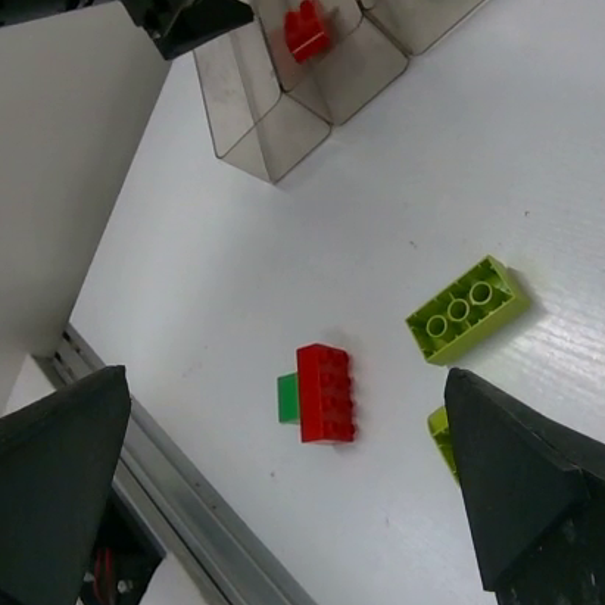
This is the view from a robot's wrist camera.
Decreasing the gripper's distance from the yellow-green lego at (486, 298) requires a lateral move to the right.
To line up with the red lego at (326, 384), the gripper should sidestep right.
